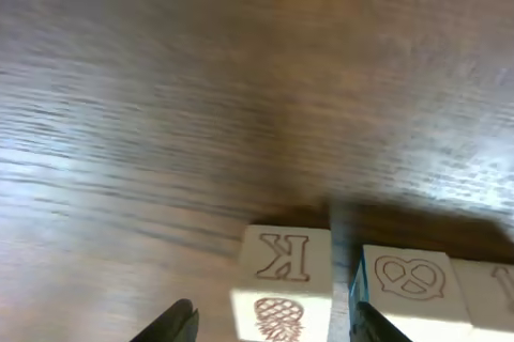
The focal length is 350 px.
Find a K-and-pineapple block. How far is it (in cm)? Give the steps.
Pixel: (283, 283)
Endpoints: (238, 281), (330, 289)
Apparent span = √((330 − 238)² + (289 − 281)²) = 92 px
Physical span ≈ 2.8 cm
Distance from the camera = focal length × physical span ÷ apparent span = 350 × 2.8 ÷ 92 = 10.7 cm
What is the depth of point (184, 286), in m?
0.156
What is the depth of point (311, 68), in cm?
9.2
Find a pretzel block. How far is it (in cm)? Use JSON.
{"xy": [414, 288], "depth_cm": 11.1}
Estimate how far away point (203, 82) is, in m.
0.097
